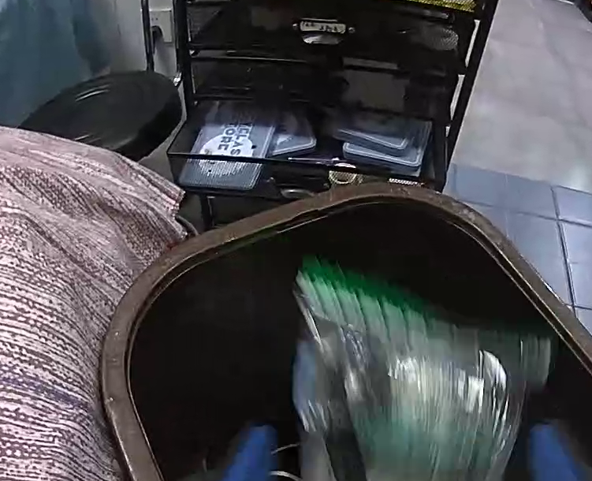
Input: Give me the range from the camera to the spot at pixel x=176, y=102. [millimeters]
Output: Somewhere near 747 mm.
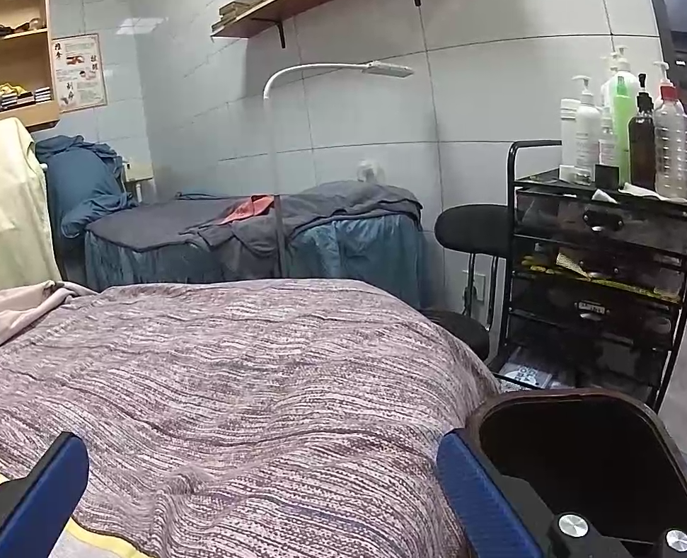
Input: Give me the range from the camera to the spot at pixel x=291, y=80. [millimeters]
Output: Somewhere near 1675 mm.
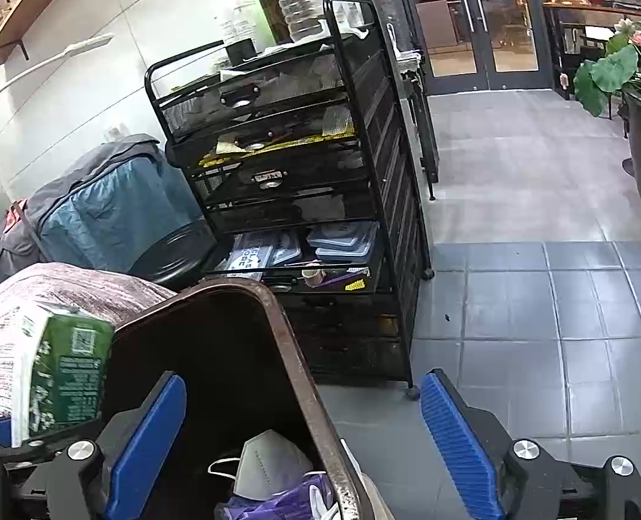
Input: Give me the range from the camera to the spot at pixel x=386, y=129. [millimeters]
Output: Somewhere near 625 mm.
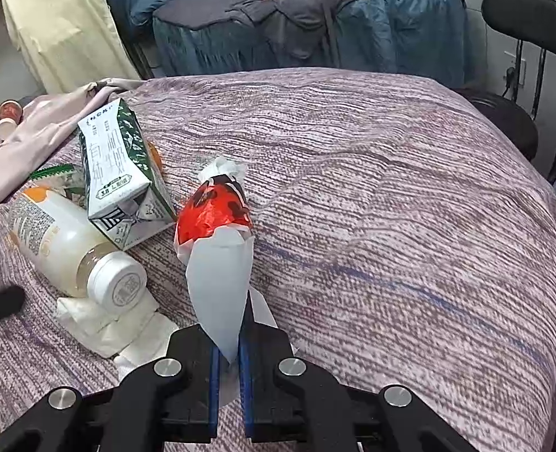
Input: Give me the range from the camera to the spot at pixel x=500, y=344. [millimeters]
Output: Somewhere near 123 mm.
